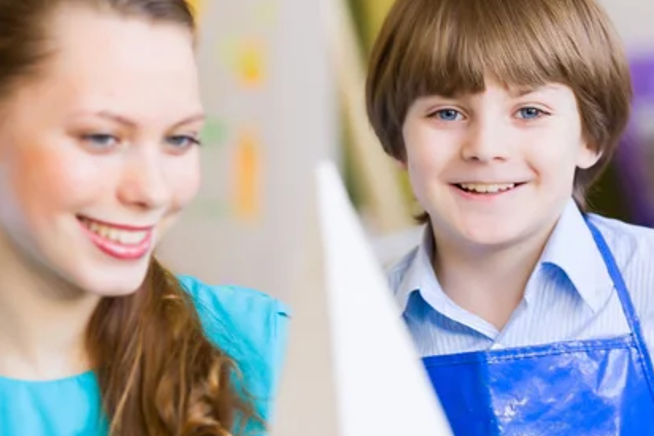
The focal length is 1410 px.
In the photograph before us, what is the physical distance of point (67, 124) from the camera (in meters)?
1.04

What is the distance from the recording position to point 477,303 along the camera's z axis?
1285mm

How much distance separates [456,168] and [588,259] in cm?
16

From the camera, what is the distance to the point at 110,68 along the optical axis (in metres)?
1.04

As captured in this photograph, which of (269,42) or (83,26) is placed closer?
(83,26)

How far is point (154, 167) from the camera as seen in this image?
1.03 m

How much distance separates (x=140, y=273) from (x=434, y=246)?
361 millimetres

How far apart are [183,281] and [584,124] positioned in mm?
391

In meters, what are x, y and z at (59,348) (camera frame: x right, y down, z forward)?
(-0.22, 0.11, 1.15)

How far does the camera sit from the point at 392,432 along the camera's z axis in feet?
2.59

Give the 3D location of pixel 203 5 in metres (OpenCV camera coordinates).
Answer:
(-0.34, -0.58, 3.87)

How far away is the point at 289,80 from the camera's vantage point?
12.0ft

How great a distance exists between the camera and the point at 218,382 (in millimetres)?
1143

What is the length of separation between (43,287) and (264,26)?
2.66m

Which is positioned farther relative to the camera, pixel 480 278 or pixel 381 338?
pixel 480 278

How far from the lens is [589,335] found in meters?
1.26

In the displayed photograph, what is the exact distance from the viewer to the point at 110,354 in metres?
1.16

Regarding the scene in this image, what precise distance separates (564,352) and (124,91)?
18.4 inches

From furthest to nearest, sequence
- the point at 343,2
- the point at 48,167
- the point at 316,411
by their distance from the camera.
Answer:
the point at 343,2 > the point at 48,167 > the point at 316,411

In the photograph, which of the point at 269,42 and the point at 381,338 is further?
the point at 269,42

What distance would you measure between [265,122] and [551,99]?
99.5 inches

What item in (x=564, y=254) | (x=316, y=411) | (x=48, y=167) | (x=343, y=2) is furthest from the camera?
(x=343, y=2)

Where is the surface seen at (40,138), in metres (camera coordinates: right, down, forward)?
(-0.21, -0.06, 1.04)
